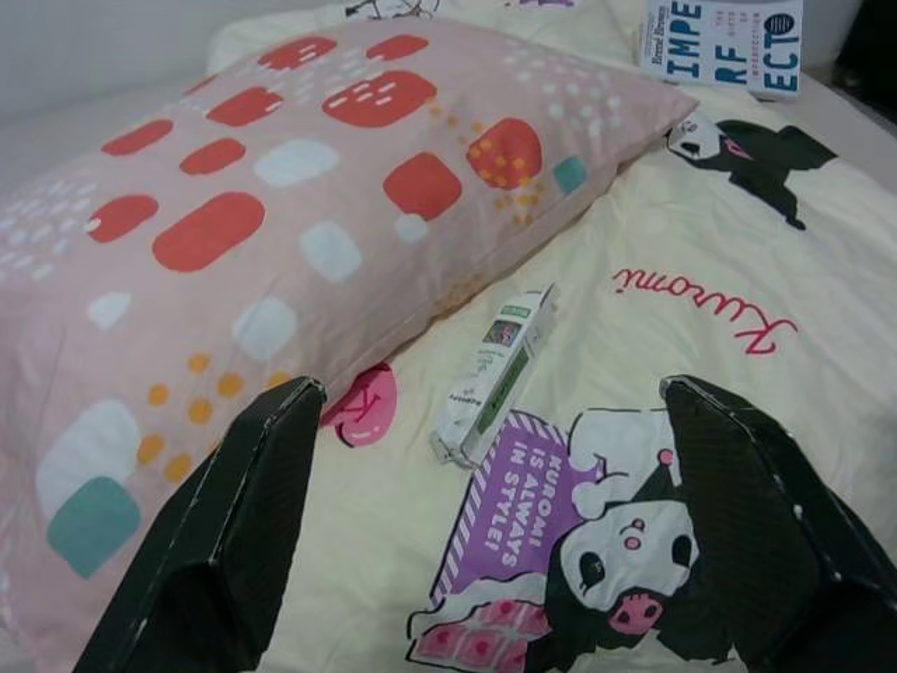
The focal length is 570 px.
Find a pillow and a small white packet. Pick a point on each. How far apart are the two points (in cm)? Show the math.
Pillow: pixel (285, 223), depth ≈ 39.4 cm
Small white packet: pixel (481, 398), depth ≈ 39.6 cm
Offset in the image plane ≈ 18.2 cm
Depth offset = 39.6 − 39.4 = 0.2 cm
Straight-line distance = √(offset in the image plane² + depth offset²) = √(18.2² + 0.2²) = 18.2 cm
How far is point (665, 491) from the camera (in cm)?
39.4
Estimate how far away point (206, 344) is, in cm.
35.1
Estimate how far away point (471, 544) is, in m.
0.376
